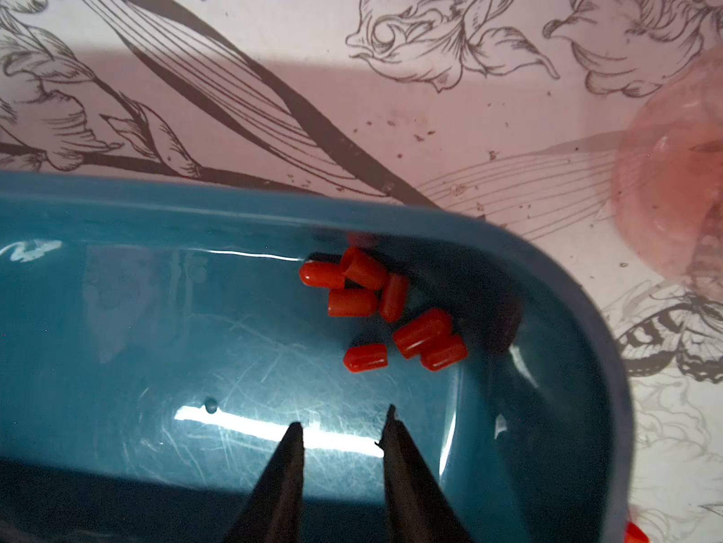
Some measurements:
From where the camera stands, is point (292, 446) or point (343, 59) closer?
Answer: Point (292, 446)
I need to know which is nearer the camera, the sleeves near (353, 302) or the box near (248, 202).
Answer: The box
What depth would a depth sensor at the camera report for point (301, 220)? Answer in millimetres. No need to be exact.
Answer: About 62 mm
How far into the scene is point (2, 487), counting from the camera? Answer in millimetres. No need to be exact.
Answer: About 132 mm
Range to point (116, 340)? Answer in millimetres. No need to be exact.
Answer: About 127 mm
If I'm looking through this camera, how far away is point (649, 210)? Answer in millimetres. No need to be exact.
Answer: About 132 mm
